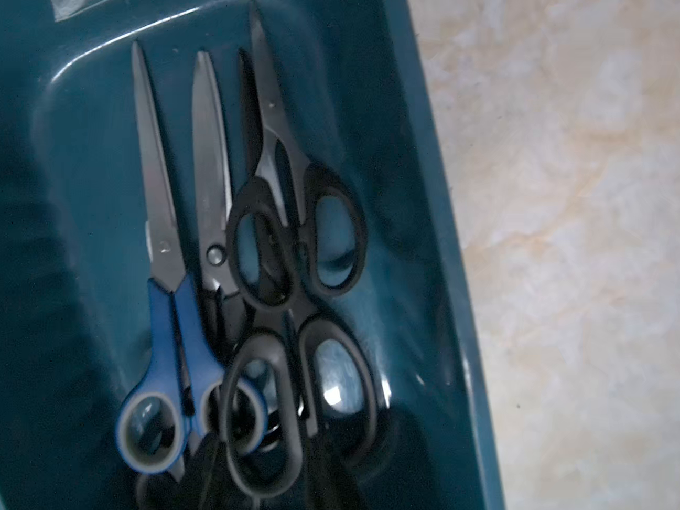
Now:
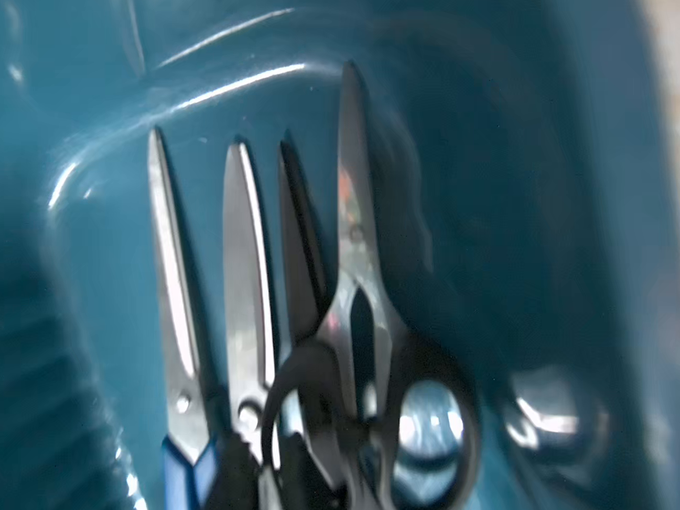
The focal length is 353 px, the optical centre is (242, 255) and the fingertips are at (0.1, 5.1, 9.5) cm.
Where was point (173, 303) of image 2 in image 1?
[159, 176]
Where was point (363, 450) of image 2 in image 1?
[296, 248]
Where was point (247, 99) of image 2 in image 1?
[209, 19]
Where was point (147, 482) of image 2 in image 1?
[123, 346]
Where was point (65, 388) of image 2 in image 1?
[54, 261]
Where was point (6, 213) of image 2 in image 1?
[7, 107]
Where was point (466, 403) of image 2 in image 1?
[354, 209]
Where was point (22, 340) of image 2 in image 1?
[19, 212]
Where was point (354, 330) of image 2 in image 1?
[278, 165]
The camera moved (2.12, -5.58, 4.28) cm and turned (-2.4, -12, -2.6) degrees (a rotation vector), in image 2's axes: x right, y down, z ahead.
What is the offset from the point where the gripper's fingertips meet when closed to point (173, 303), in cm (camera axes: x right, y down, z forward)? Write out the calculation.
Match in image 1: (159, 176)
Lens distortion: small
With the camera's turn undone = (159, 176) rotated by (2.4, 12, 2.6) degrees = (238, 161)
Disparity in y = 161 - 303 = -142 px
Pixels from centre = 161 - 255 = -94 px
Depth = (focal length * move down - pixels from centre * move ahead) / disparity = (353 * (-5.58) - (-94) * 4.28) / (-142) = (-1969.74 - (-402.32)) / (-142) = -1567.42 / (-142) = 11.0 cm
Right of the camera = (x - centre x) * depth / focal length = (173 - 242) * 11.0 / 353 = -2.2 cm
Down from the camera = (y - centre y) * depth / focal length = (303 - 255) * 11.0 / 353 = 1.5 cm
From the fingertips = (right, down, depth) - fingertips = (-2.2, 1.5, 11.0) - (0.1, 5.1, 9.5) = (-2.3, -3.6, 1.5) cm
Would the fingertips close on that exact spot? no
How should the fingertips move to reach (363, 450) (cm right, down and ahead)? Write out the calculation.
Match in image 1: (296, 248)
Lens distortion: small
With the camera's turn undone = (296, 248) rotated by (2.4, 12, 2.6) degrees = (376, 237)
Disparity in y = 237 - 450 = -213 px
Pixels from centre = 237 - 255 = -18 px
Depth = (focal length * move down - pixels from centre * move ahead) / disparity = (353 * (-5.58) - (-18) * 4.28) / (-213) = (-1969.74 - (-77.04)) / (-213) = -1892.7 / (-213) = 8.9 cm
Right of the camera ~ 3.0 cm
Down from the camera ~ 4.6 cm
From the fingertips = (right, down, depth) - fingertips = (3.0, 4.6, 8.9) - (0.1, 5.1, 9.5) = (2.9, -0.5, -0.6) cm
Would the fingertips close on that exact spot? maybe
